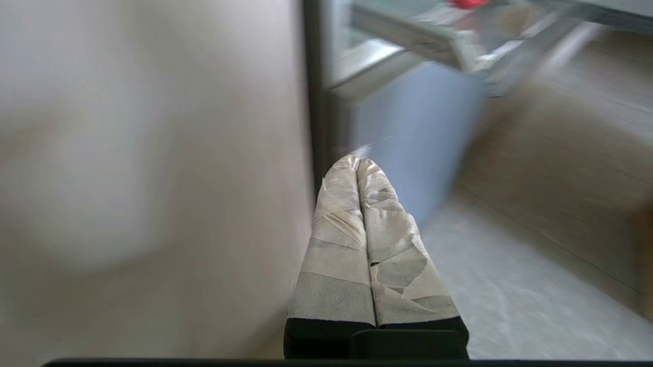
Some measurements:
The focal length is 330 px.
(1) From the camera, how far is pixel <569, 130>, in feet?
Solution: 5.4 ft
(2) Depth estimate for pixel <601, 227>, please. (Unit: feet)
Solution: 4.2 ft
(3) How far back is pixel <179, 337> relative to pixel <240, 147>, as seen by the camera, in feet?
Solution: 0.6 ft
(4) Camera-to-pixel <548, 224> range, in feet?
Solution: 4.3 ft
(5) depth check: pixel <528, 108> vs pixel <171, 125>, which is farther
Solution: pixel <528, 108>
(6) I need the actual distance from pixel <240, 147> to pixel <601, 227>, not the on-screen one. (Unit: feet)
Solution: 4.8 ft
